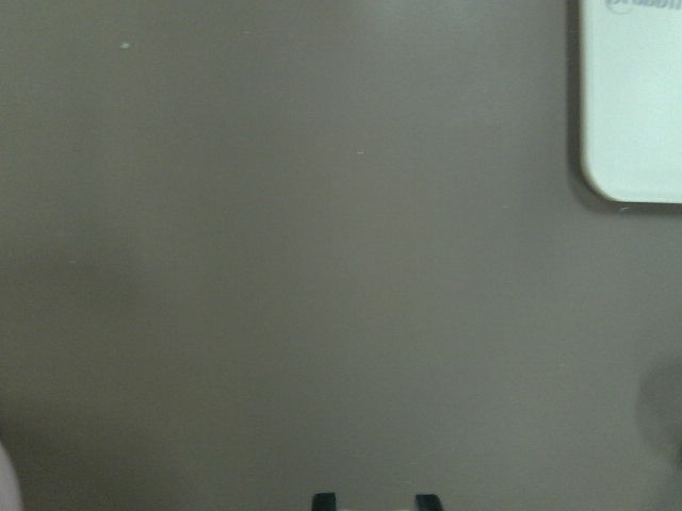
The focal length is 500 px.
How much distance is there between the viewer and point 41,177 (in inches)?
12.48

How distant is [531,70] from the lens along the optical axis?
0.388 metres

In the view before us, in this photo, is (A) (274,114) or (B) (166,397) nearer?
(B) (166,397)

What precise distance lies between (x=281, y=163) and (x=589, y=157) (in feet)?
0.792

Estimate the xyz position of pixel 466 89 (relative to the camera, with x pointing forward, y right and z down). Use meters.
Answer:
(0.377, 0.095, -0.128)

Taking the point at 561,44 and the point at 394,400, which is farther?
the point at 561,44

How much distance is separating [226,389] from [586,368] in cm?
27.1

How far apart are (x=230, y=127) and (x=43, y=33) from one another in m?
0.133

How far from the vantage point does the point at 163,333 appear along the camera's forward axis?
0.325m

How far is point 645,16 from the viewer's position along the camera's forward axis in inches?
16.12

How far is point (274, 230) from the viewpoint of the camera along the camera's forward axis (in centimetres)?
34.3

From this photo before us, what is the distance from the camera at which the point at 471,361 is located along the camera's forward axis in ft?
1.197

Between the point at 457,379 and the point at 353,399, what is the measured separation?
0.258 ft

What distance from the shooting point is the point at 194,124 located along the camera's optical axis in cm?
33.7

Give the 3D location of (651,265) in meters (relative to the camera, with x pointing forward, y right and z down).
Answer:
(0.399, 0.250, 0.006)

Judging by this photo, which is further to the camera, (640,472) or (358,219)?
(640,472)

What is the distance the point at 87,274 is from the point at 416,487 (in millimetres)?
267

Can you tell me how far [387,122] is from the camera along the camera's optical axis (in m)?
0.363

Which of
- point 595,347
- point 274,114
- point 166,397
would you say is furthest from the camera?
point 595,347

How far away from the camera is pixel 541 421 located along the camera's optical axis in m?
0.373

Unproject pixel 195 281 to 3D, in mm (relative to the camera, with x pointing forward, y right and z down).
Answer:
(331, -97, 15)

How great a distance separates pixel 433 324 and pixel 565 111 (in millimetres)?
200

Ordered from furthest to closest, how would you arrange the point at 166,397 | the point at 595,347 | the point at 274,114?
the point at 595,347, the point at 274,114, the point at 166,397
